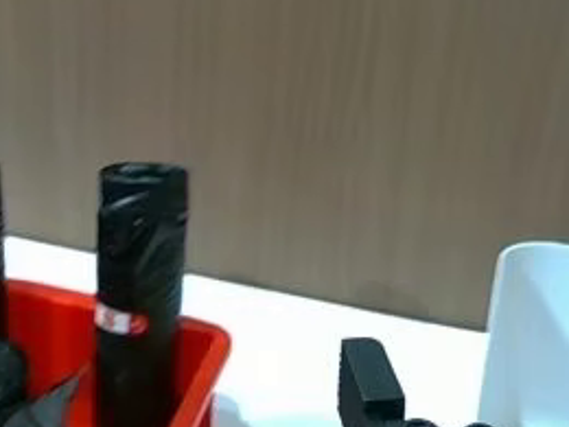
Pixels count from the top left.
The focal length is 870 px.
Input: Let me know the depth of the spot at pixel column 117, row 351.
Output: 43.6 centimetres.
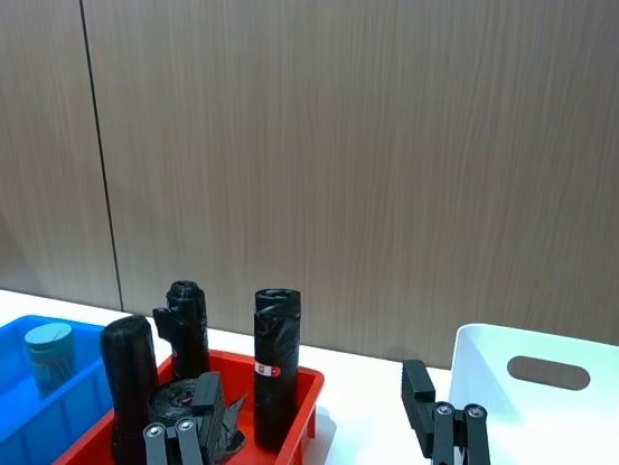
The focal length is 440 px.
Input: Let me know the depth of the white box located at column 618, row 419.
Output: 44.4 centimetres.
